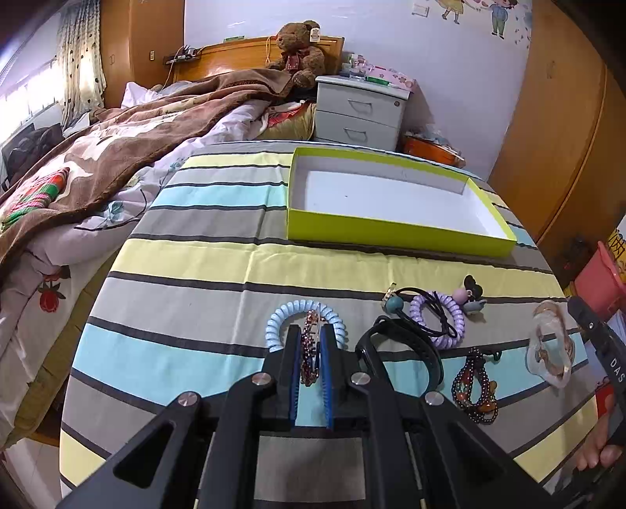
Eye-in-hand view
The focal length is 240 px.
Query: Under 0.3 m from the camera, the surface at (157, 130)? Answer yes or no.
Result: no
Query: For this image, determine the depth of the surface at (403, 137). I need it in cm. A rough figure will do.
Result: 108 cm
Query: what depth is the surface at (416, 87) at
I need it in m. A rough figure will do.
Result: 0.96 m
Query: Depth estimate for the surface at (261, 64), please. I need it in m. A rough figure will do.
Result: 1.12 m
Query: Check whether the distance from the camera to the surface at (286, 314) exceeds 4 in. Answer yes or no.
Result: yes
